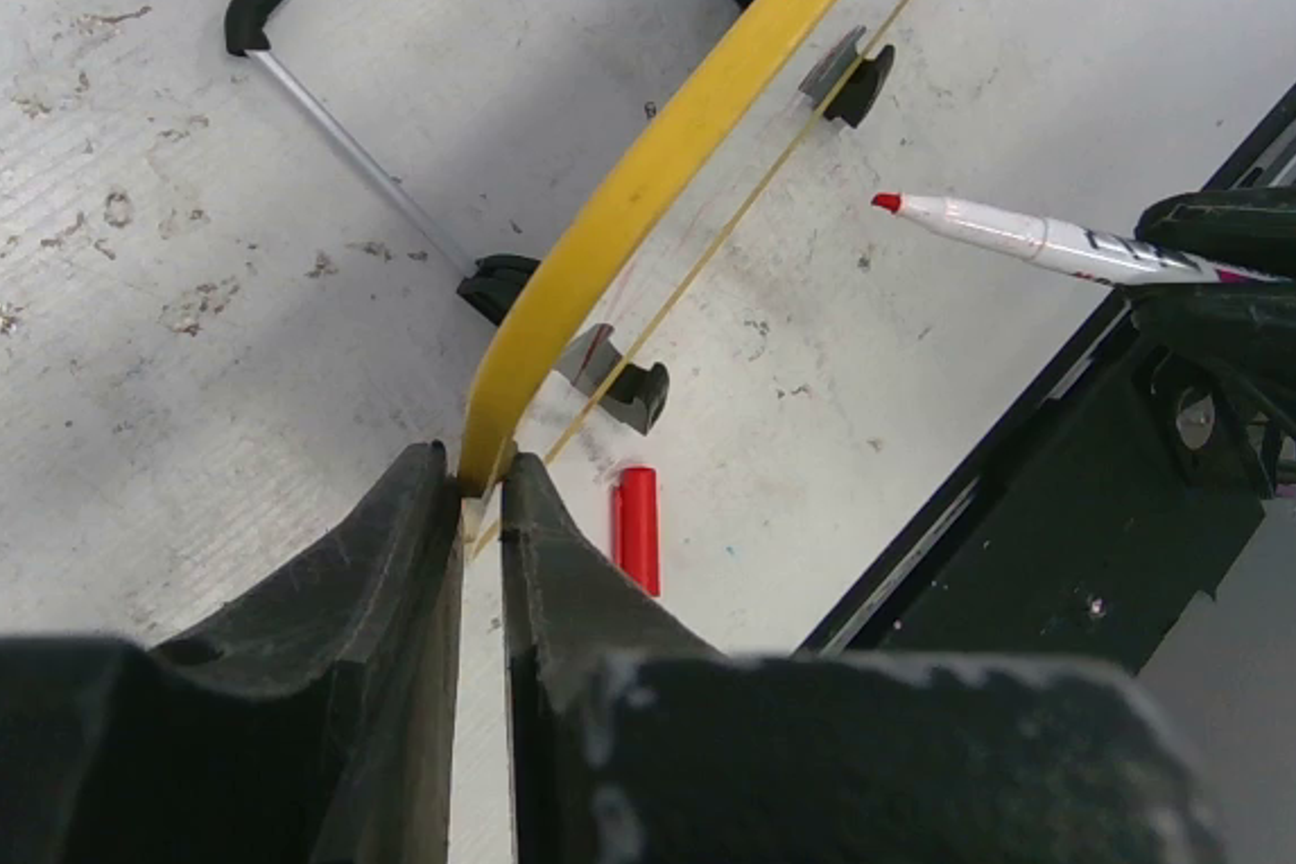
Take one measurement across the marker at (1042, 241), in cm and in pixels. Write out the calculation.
Physical size ≈ 6.5 cm
Edge pixels: (873, 198), (1198, 282)
Size in pixels = √((1198 − 873)² + (282 − 198)²) = 336 px
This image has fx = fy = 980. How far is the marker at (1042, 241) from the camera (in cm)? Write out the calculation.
Depth = focal length × physical size ÷ size in pixels = 980 × 6.5 ÷ 336 = 19.0 cm
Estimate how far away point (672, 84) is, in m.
0.323
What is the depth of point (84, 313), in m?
0.246
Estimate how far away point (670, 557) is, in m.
0.332
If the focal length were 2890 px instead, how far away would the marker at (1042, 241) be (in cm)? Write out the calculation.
Depth = focal length × physical size ÷ size in pixels = 2890 × 6.5 ÷ 336 = 55.9 cm
